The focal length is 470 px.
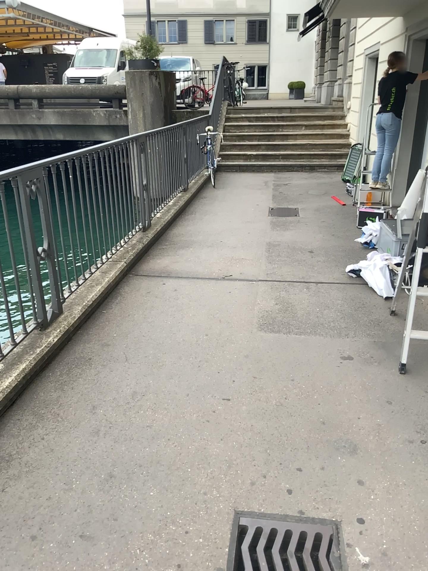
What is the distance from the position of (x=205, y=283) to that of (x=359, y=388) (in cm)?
179

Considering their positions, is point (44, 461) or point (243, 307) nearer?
point (44, 461)

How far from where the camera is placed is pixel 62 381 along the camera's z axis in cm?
270

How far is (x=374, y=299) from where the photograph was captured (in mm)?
3746

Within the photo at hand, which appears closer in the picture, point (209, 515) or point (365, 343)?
point (209, 515)

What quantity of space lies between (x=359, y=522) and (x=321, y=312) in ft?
6.10

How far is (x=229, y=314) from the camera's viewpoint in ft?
11.5

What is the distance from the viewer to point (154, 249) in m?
4.88

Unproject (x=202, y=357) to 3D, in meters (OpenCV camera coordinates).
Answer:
(-0.06, 0.48, 2.95)

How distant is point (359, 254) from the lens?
476cm

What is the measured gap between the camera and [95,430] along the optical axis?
2.31m

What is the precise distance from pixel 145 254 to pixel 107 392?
235 centimetres

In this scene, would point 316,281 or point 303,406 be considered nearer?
point 303,406

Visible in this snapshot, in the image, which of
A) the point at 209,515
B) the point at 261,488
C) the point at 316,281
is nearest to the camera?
the point at 209,515

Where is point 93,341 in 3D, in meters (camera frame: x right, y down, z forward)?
(-0.79, 0.41, 3.13)

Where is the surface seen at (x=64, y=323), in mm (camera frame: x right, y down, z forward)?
(-971, 289, 3105)

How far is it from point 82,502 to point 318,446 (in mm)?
1070

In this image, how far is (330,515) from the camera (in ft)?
6.12

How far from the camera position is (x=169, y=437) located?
2.27 metres

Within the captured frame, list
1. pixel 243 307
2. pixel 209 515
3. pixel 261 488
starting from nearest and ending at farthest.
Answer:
pixel 209 515
pixel 261 488
pixel 243 307

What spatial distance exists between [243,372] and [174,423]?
59 centimetres

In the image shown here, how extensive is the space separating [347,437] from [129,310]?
191 cm

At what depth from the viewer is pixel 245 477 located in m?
2.05
